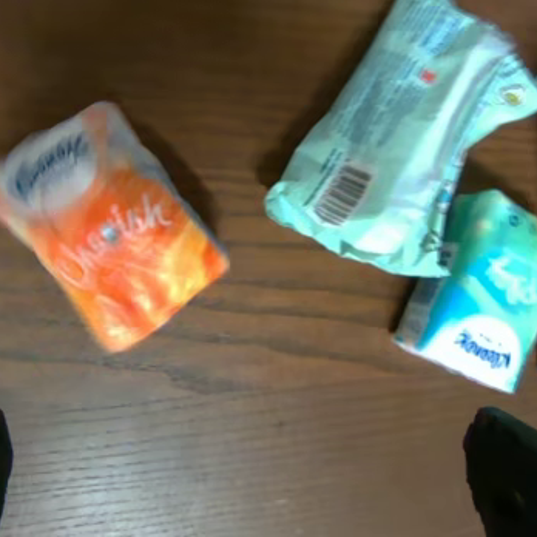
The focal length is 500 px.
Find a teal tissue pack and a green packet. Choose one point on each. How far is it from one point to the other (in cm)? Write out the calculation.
Teal tissue pack: at (486, 287), depth ≈ 20.2 cm
Green packet: at (400, 128), depth ≈ 18.3 cm
Difference across the image ≈ 7.2 cm
Depth difference = 20.2 - 18.3 = 1.9 cm
Straight-line distance = √(difference across the image² + depth difference²) = √(7.2² + 1.9²) = 7.4 cm
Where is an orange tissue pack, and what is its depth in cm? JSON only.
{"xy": [107, 224], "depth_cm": 15.9}
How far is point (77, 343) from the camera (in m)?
0.193
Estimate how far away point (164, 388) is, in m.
0.203
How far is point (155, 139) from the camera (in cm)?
19.3
